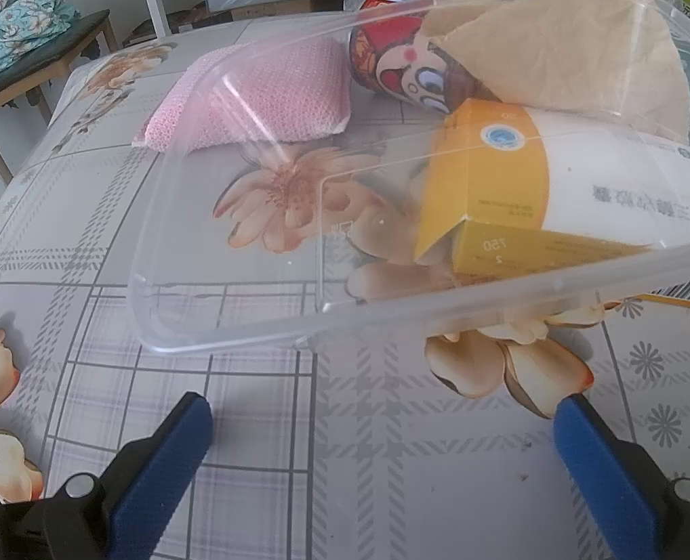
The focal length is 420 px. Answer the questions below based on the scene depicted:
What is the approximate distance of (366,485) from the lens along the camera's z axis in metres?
0.104

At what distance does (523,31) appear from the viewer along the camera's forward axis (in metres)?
0.117

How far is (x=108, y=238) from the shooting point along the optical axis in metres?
0.170

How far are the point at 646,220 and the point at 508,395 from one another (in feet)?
0.244

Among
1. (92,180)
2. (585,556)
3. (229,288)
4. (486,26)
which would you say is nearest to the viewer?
(585,556)

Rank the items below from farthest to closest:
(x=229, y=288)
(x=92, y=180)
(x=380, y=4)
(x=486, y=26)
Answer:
1. (x=92, y=180)
2. (x=380, y=4)
3. (x=229, y=288)
4. (x=486, y=26)

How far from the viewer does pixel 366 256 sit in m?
0.151

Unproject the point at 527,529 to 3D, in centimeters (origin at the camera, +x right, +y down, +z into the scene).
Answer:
(4.9, 6.8, 9.1)

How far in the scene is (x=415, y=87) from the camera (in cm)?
18.1

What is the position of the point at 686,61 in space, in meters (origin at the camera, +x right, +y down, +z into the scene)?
(0.194, -0.130, 0.155)

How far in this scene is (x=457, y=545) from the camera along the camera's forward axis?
0.300ft

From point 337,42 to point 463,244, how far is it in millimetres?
159

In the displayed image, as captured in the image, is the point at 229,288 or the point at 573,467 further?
the point at 229,288

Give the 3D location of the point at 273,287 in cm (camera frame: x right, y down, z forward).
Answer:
(-2.5, 0.3, 14.7)

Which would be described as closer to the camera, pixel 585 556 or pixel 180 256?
pixel 585 556

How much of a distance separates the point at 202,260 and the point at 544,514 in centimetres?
14.8

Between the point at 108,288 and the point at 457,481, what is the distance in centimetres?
14.7

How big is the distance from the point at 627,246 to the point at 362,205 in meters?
0.101

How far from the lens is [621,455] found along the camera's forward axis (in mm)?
67

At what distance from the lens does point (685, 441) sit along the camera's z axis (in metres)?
0.094

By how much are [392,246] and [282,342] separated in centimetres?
5.4

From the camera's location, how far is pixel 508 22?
115mm

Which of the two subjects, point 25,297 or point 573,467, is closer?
point 573,467
